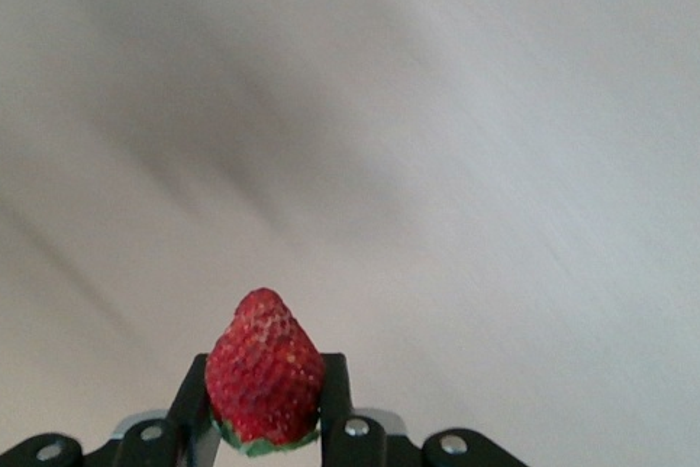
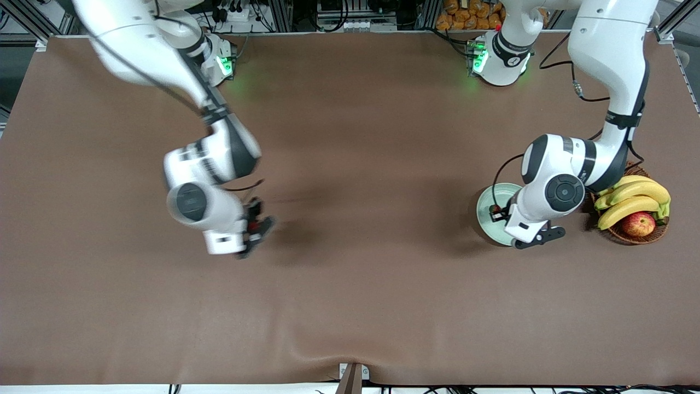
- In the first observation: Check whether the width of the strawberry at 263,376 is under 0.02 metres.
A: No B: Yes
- A: No
